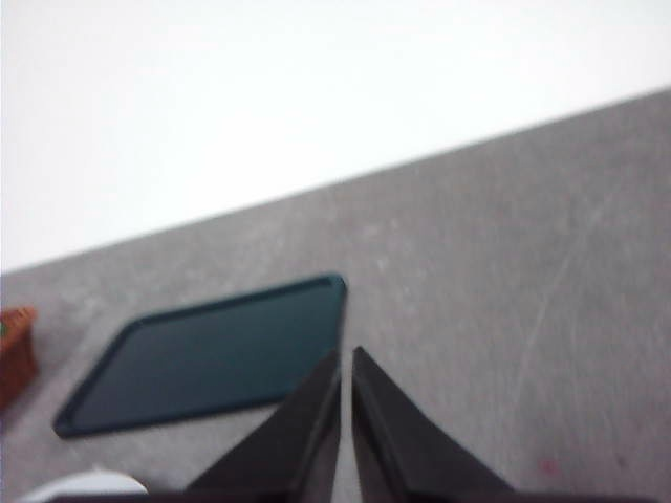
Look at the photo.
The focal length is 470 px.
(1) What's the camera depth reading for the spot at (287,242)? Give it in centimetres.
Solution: 61.1 centimetres or so.
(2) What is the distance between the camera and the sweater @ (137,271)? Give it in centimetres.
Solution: I'd need a view that shows the sweater, and this one doesn't.
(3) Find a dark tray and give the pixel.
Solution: (211,357)
